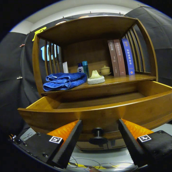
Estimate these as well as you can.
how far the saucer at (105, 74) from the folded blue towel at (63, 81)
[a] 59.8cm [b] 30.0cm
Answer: b
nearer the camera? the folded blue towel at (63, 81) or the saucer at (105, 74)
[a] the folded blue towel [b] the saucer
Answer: a
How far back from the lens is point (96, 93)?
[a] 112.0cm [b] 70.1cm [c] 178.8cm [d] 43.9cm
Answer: d
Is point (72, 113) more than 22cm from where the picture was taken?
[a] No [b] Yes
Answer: a
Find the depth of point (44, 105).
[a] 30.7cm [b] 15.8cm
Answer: a
